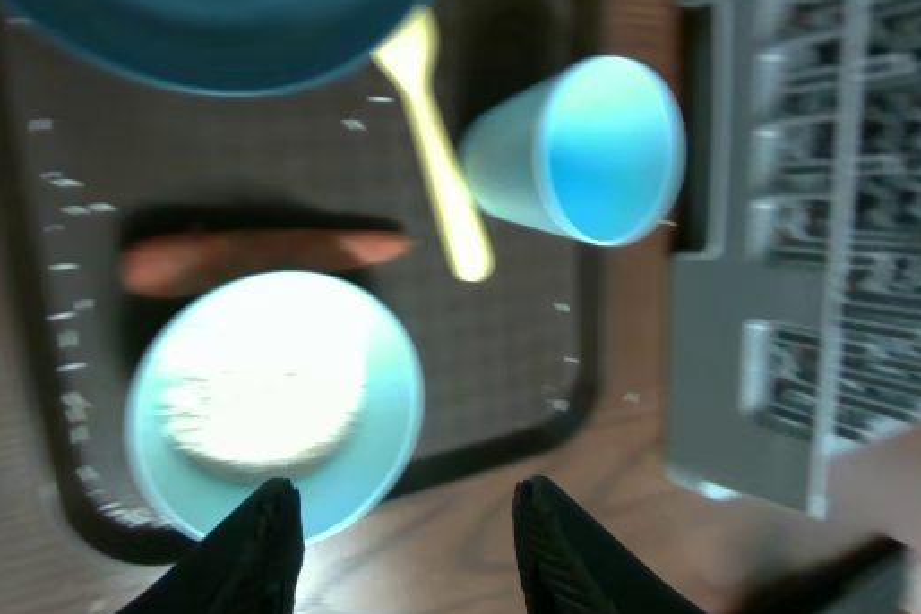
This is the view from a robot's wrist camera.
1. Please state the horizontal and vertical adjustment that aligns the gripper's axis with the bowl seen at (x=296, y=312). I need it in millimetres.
48 mm to the left, then 50 mm down.
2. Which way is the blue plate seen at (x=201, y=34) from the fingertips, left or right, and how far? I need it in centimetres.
8.3 cm to the left.
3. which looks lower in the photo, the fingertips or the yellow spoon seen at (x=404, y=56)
The fingertips.
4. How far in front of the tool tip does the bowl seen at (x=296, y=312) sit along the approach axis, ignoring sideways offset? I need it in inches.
6.6 in.
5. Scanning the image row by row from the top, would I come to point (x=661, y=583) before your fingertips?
No.
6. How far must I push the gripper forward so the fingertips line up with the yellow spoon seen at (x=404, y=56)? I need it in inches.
9.2 in.
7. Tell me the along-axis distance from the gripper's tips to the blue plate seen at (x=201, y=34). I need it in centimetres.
19.3 cm.
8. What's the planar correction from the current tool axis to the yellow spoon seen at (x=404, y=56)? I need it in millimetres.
1 mm to the right, then 55 mm up.
